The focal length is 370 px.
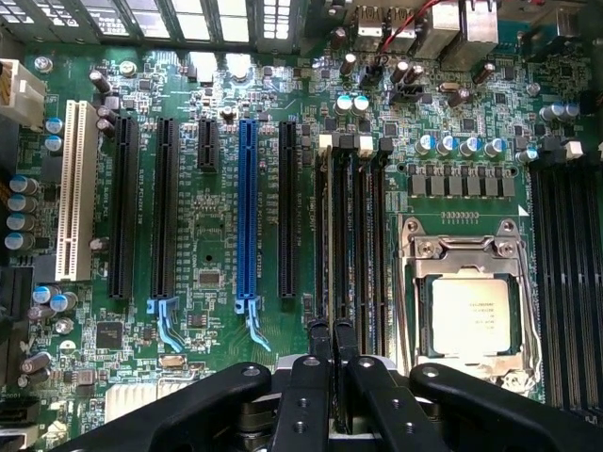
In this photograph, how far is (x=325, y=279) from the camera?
192mm

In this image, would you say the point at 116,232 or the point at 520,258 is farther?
the point at 520,258

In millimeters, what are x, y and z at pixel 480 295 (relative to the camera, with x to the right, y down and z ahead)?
(94, 34, 194)

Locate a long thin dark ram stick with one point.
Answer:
(330, 283)

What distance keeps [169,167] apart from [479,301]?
174 mm

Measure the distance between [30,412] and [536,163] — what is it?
11.35 inches

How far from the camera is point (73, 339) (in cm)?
17.9

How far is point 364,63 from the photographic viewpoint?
0.679ft

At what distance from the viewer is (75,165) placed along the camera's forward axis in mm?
175

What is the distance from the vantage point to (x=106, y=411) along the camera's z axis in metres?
0.169

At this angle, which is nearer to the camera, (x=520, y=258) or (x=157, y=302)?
(x=157, y=302)

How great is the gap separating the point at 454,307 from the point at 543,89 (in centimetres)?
14.2

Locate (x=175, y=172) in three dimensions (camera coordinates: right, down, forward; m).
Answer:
(-0.064, -0.029, 0.189)

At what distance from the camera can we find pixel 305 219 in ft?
0.642

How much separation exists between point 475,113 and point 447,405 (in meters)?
0.173

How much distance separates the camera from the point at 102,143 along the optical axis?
18.8 centimetres

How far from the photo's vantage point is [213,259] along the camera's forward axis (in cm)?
19.0
